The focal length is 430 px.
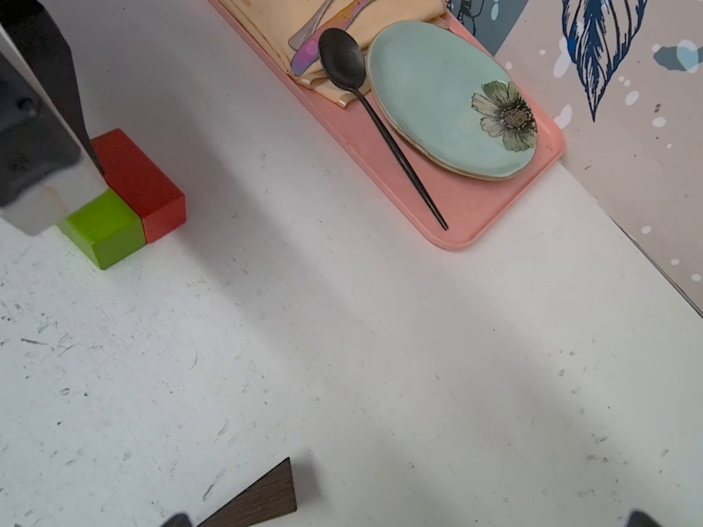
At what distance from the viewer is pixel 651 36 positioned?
410 millimetres

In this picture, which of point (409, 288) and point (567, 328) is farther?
point (567, 328)

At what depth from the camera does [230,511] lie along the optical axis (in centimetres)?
21.4

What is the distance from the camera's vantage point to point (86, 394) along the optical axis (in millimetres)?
250

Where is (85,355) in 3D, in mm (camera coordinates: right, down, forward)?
(-146, 49, 259)

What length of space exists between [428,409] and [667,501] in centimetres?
22.7

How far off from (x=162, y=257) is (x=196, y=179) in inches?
2.54

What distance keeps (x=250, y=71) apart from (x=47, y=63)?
215 mm

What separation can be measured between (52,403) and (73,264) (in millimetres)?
78

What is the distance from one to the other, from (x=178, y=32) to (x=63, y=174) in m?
0.29

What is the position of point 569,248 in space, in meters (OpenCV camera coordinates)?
(0.230, -0.014, 0.425)

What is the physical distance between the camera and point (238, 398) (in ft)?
0.88

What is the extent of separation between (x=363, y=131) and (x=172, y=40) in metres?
0.17

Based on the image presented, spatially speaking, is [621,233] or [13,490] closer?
[13,490]

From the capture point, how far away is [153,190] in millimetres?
286

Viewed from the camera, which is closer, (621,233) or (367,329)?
(367,329)

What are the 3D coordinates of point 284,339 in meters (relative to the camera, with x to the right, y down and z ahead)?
(-0.043, 0.048, 0.295)

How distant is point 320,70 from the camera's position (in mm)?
419

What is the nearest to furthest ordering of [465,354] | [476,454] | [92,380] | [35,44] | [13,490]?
[35,44]
[13,490]
[92,380]
[476,454]
[465,354]

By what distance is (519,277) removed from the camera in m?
0.39

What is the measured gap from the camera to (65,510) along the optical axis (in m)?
0.22

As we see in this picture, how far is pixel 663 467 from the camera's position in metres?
0.33

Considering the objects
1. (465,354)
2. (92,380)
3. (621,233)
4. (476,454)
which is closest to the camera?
(92,380)
